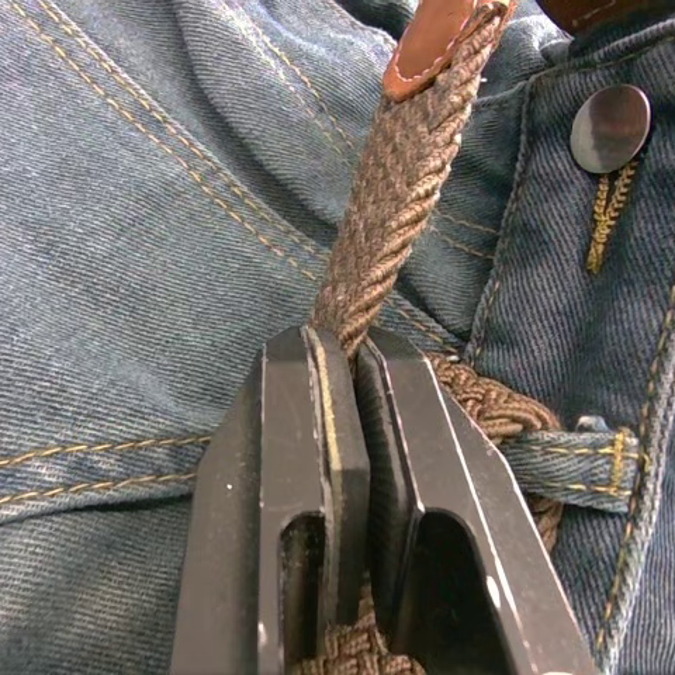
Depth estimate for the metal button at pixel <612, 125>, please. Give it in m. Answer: It's about 0.109 m away.
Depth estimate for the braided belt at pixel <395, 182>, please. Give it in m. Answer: It's about 0.088 m away.
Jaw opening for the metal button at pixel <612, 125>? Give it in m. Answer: Best guess: 0.016 m.
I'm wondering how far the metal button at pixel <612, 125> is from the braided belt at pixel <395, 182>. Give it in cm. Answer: It comes to 5.5 cm.
